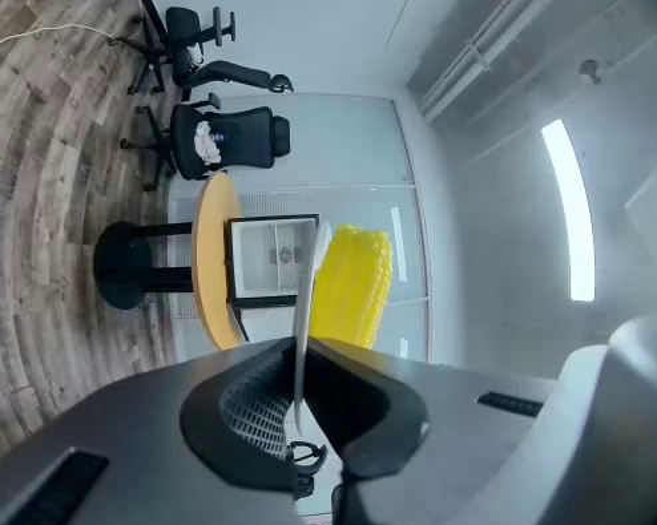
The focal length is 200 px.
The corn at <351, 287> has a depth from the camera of 4.5 inches.
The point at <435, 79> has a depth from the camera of 72.0 inches.
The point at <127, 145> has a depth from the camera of 28.7 inches.
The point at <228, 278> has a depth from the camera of 35.0 inches.
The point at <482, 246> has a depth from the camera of 83.8 inches.
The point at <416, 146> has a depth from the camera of 75.6 inches.
